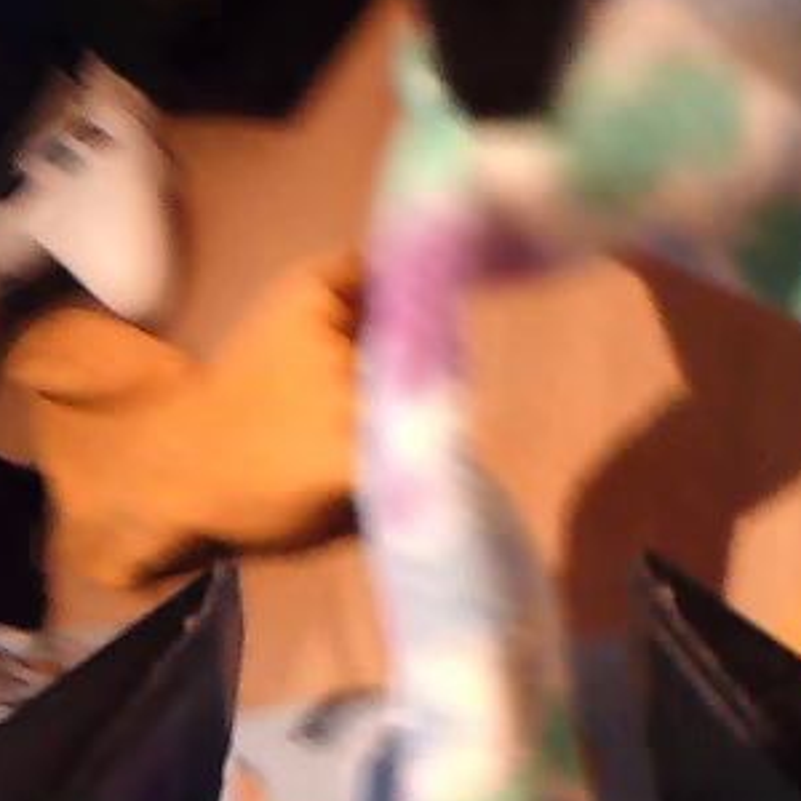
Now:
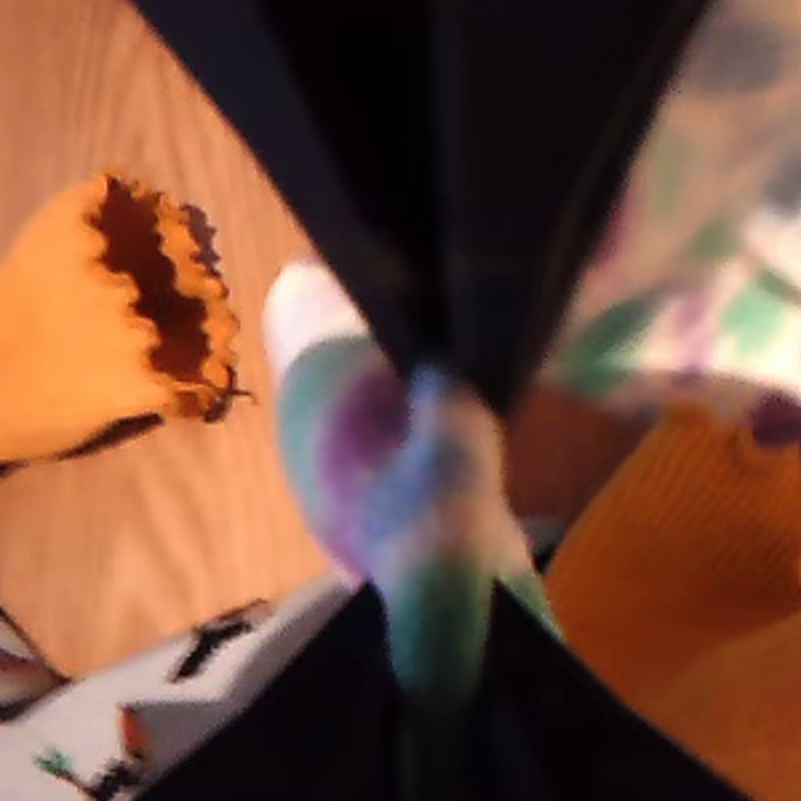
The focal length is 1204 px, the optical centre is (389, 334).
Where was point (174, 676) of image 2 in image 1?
[299, 735]
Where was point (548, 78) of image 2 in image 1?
moved
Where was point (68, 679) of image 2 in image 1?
hidden
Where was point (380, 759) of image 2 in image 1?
on the gripper
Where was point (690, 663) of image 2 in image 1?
out of view
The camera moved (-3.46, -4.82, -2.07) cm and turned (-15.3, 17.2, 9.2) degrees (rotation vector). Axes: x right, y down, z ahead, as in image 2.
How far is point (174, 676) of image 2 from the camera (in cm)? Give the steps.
Same point in image 1: (299, 735)
Lens distortion: small
Without the rotation = (299, 735) rotated by (15.3, -17.2, -9.2) degrees = (-27, 451)
Shift in y = 451 - 676 = -225 px
Pixels from centre = 451 - 334 = 117 px
Depth = (focal length * move down - pixels from centre * move ahead) / shift = (1204 * (-4.82) - 117 * (-2.07)) / (-225) = (-5803.28 - (-242.19)) / (-225) = -5561.09 / (-225) = 24.7 cm
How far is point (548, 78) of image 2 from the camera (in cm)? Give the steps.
Same point in image 1: it moved, so can't triangulate
Depth: about 7.8 cm
